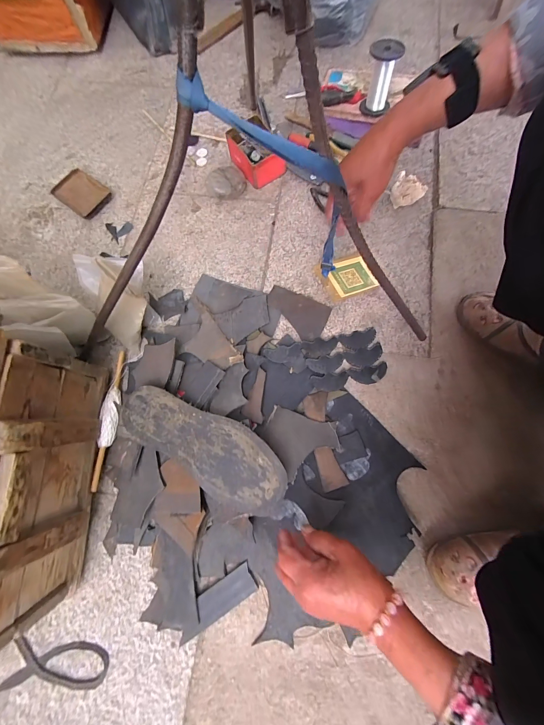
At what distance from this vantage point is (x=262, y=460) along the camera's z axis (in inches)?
16.34

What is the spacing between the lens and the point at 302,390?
48.6 cm

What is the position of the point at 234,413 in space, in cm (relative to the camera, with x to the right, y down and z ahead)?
(-6.0, 8.1, 46.2)

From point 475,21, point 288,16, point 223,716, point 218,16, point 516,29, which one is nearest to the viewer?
point 288,16

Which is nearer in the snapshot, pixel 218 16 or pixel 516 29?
pixel 516 29

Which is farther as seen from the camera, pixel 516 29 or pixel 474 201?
pixel 474 201

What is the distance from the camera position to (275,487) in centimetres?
40.4

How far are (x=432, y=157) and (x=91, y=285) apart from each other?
2.297 ft

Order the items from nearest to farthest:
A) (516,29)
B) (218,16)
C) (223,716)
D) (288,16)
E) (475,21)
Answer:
(288,16) < (516,29) < (223,716) < (475,21) < (218,16)

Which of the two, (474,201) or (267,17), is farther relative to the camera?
(267,17)

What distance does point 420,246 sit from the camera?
21.39 inches

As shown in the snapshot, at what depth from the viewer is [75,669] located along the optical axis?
43.9 cm

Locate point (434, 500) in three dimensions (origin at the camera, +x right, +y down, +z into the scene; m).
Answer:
(0.244, 0.207, 0.442)

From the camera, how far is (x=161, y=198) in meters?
0.307

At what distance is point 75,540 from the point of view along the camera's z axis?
43.4 centimetres

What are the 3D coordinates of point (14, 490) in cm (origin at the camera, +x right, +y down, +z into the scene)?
(-28.3, 14.1, 32.4)

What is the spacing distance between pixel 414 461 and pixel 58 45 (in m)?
1.193

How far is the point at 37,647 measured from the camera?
0.449 metres

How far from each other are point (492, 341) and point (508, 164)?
380mm

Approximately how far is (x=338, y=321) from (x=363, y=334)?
49mm

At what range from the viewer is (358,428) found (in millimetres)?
469

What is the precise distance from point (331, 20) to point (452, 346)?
0.725 m

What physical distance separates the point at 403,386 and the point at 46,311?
1.893ft
